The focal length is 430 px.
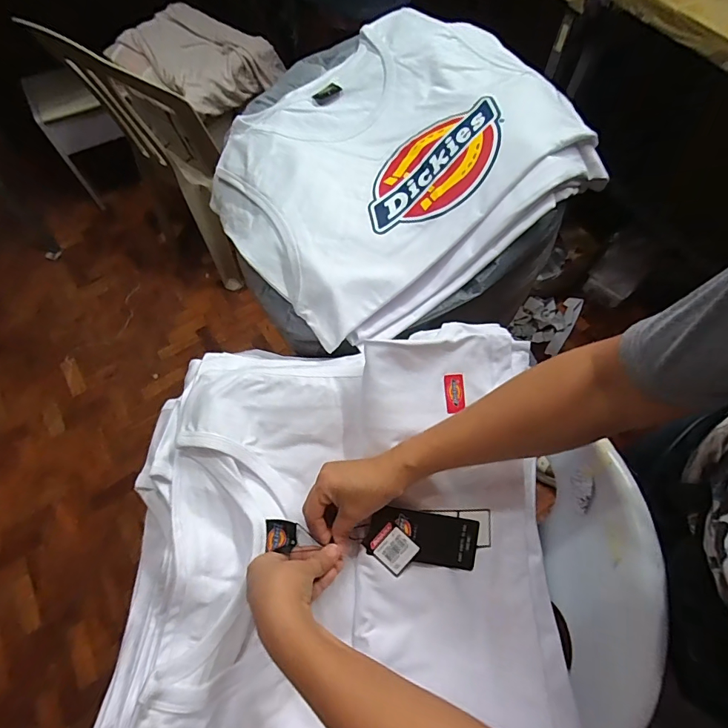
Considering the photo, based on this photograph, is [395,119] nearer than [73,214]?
Yes

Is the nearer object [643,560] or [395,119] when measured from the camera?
[643,560]

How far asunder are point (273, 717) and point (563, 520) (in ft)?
1.110

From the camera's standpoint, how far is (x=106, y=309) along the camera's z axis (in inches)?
55.14

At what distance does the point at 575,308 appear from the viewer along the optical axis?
4.526 feet

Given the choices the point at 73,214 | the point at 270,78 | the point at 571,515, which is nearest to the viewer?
the point at 571,515

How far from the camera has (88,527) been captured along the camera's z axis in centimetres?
115.1

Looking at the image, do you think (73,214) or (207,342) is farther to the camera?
(73,214)

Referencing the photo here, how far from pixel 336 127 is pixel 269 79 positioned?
1.932 feet

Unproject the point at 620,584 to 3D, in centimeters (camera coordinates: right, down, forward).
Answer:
(24.0, 20.5, 41.0)

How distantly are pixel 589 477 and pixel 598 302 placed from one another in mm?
1150

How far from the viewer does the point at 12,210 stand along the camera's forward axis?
56.61 inches

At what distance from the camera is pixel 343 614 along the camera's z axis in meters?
0.428

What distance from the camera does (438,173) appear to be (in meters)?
0.539

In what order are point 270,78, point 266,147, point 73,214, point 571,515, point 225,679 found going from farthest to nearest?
point 73,214 → point 270,78 → point 266,147 → point 571,515 → point 225,679

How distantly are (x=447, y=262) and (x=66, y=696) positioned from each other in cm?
126.1

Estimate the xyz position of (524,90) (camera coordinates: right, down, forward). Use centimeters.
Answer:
(21.8, -37.3, 56.5)

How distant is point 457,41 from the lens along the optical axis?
0.607 metres

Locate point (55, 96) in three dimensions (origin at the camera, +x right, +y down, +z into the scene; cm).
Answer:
(-91.0, -78.9, 121.9)

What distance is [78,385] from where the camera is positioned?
4.279ft

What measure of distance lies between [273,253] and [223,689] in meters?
0.445

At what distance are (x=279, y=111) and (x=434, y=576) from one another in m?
0.646

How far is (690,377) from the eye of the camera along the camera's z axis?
262 mm
